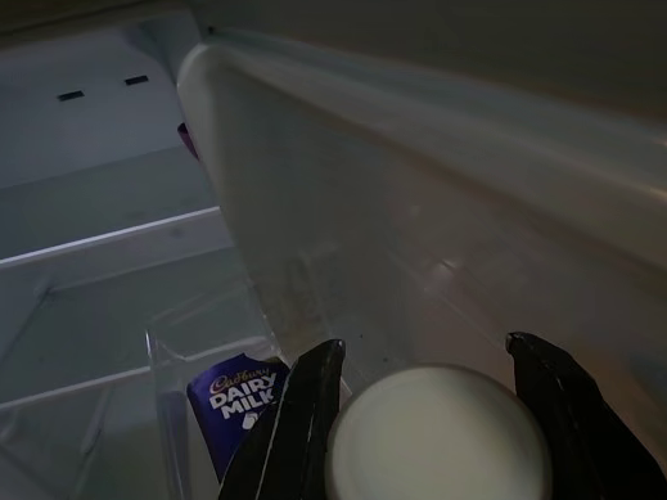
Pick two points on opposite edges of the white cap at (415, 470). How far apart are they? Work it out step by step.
Actual span ≈ 3.3 cm
Edge pixels: (325, 470), (551, 470)
Span in the image = 551 − 325 = 226 px
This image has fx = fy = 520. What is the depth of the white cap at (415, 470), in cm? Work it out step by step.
Distance from the camera = focal length × actual span ÷ span in the image = 520 × 3.3 ÷ 226 = 7.6 cm
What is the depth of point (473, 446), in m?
0.079
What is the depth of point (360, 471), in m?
0.077
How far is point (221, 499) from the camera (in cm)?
6.8
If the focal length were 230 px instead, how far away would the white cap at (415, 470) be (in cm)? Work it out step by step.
Distance from the camera = focal length × actual span ÷ span in the image = 230 × 3.3 ÷ 226 = 3.4 cm
